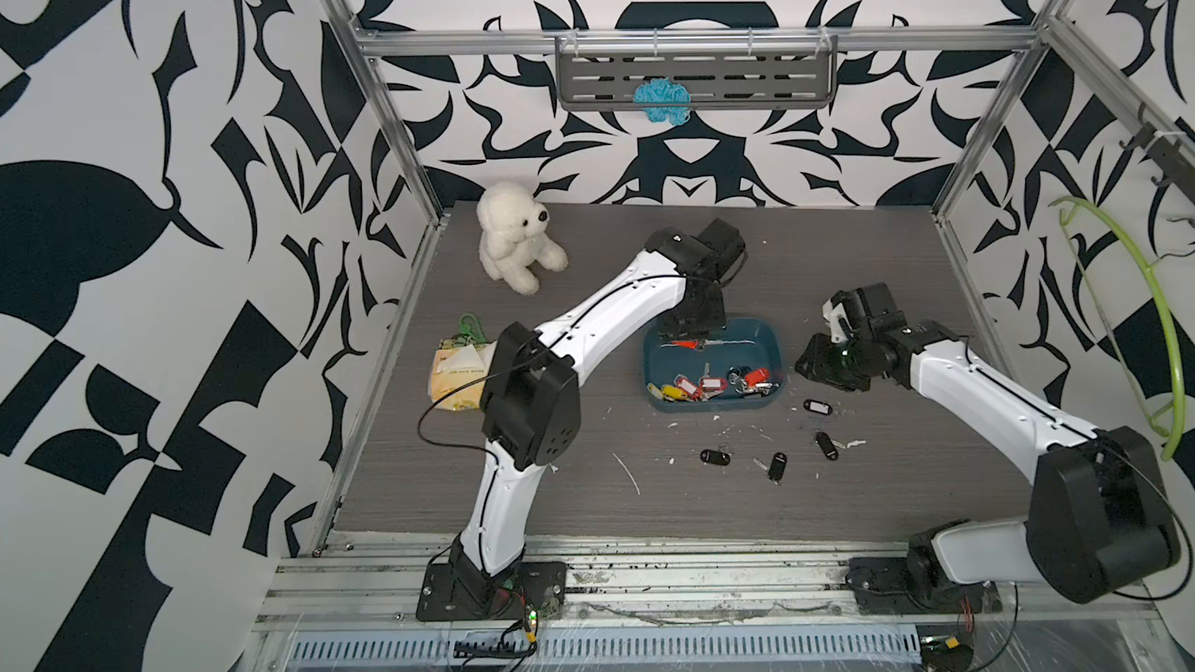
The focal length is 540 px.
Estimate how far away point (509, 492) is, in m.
0.571
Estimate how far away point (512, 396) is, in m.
0.542
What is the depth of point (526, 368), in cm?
57.7
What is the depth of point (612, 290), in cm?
57.8
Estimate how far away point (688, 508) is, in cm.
83.4
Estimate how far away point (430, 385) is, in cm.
91.5
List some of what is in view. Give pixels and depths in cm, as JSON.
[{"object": "white teddy bear", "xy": [514, 241], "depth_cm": 97.9}]
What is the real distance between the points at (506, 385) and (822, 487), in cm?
56.9
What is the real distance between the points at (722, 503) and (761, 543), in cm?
8.1
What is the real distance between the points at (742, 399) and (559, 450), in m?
0.446
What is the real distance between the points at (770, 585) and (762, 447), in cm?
19.8
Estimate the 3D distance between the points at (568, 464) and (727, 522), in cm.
26.5
